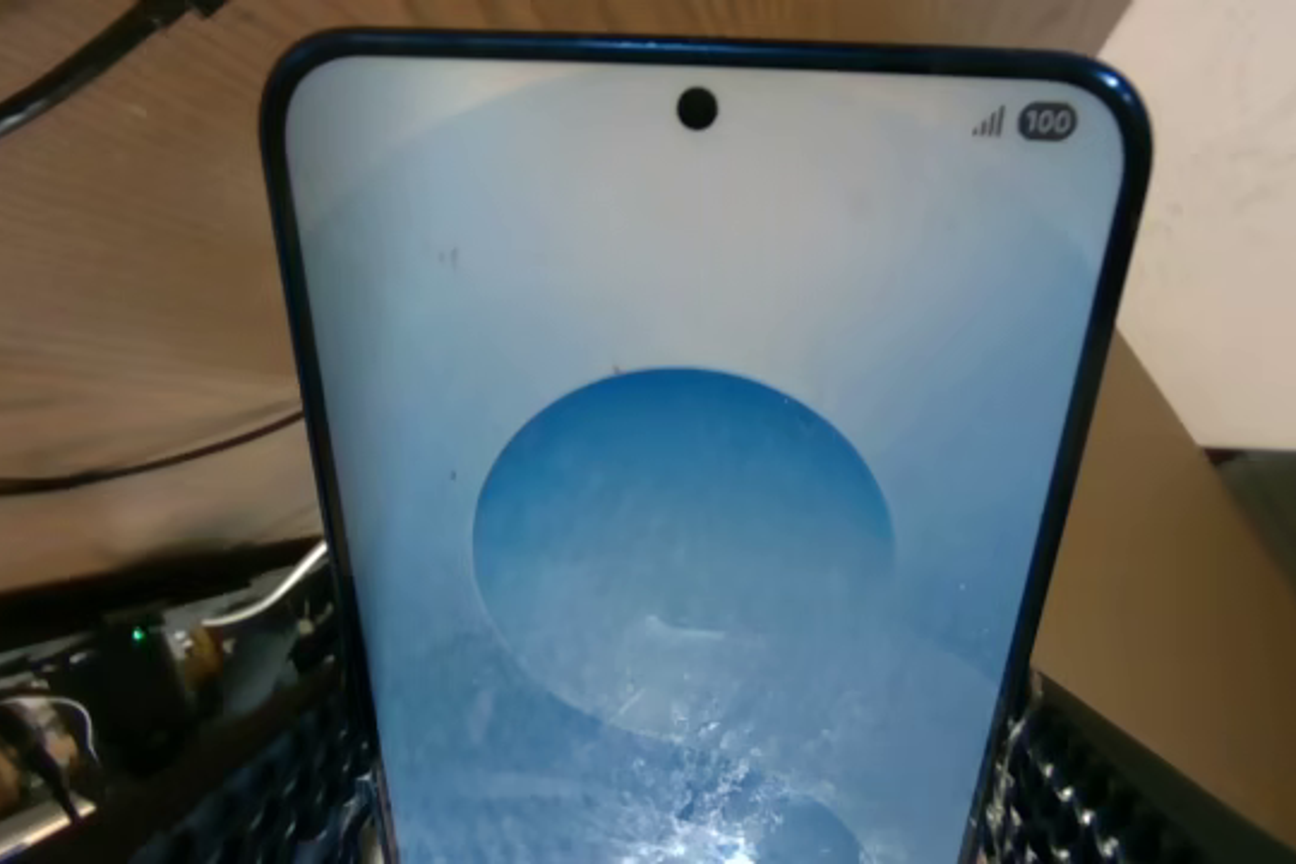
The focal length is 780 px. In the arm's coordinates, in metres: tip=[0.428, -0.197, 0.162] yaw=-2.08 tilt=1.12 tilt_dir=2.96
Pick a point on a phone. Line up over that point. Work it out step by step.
Phone: pixel (702, 277)
Spot straight below the gripper: (682, 708)
Gap right in the image ~ 0.026 m
Gap up in the image ~ 0.032 m
Image right, in the arm's axes = (cos(yaw), sin(yaw)) = (cos(-2.08), sin(-2.08)) = (-0.487, -0.873)
Image up, in the arm's axes = (-sin(yaw), cos(yaw)) = (0.873, -0.487)
Move = gap right * image right + gap up * image up = 0.026 * (-0.487, -0.873) + 0.032 * (0.873, -0.487) = (0.015, -0.038) m
Goal = tip + move = (0.428, -0.197) + (0.015, -0.038) = (0.443, -0.235) m
Distance to move = sqrt(0.015**2 + (-0.038)**2) = 0.041 m
Lined up before the move (within 0.02 m)? 0.041 >= 0.02, so no
